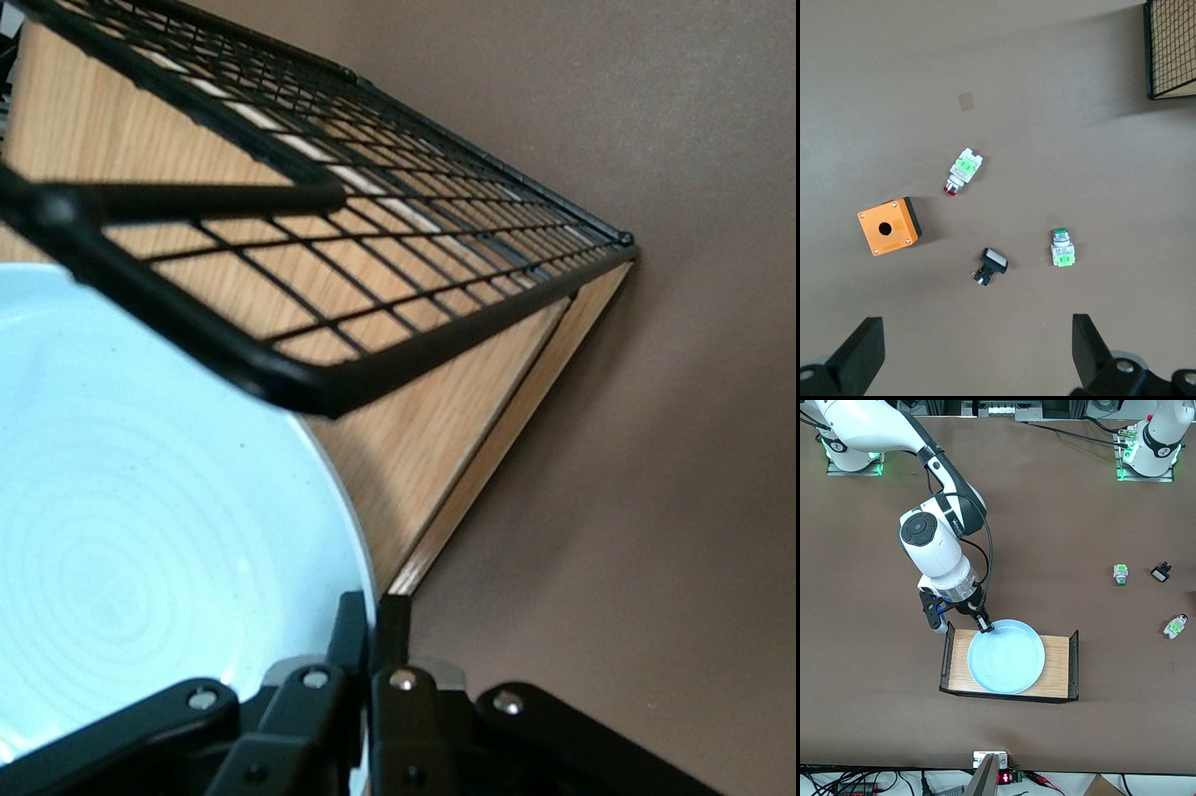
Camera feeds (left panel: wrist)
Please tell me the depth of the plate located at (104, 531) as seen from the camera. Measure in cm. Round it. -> The camera is 18 cm from the plate located at (104, 531).
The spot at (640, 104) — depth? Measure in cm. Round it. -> The depth is 25 cm.
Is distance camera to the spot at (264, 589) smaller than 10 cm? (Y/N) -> N
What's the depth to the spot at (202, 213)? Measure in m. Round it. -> Around 0.07 m.
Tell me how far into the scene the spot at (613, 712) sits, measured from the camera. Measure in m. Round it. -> Estimated at 0.33 m.
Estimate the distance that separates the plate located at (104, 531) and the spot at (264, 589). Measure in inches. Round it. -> roughly 2 in
